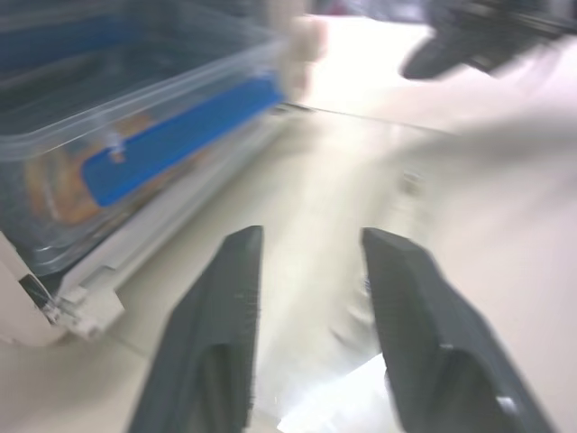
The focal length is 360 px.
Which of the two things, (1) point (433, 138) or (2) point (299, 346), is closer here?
(2) point (299, 346)

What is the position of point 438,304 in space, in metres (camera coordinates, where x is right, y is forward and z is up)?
(0.027, 0.064, -0.016)

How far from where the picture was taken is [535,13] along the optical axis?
0.223 meters

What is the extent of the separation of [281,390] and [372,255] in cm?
10.0

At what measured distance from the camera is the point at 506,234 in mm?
226

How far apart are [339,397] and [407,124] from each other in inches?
10.65

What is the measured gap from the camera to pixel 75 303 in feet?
0.512

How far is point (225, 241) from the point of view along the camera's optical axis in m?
0.086

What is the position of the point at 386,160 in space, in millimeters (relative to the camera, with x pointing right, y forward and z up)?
(81, 296, 48)

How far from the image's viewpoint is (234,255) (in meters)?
0.079

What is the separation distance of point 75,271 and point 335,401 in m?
0.130

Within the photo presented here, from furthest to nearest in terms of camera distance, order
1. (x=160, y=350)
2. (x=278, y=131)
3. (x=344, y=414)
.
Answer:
(x=278, y=131) > (x=344, y=414) > (x=160, y=350)

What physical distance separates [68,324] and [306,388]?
0.109 metres

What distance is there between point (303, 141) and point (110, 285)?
0.212 m

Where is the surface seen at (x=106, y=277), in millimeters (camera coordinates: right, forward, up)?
(-88, 172, -29)

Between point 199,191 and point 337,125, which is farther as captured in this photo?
point 337,125

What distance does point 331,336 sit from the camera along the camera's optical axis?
17.7cm

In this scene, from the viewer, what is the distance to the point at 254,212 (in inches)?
10.02

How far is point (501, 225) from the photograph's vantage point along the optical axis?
23.2cm

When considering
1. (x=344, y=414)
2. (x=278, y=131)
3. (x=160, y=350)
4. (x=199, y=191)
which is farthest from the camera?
(x=278, y=131)

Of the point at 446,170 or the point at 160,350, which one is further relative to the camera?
the point at 446,170

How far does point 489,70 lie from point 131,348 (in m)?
0.301

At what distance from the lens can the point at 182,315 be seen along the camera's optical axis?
0.214 ft
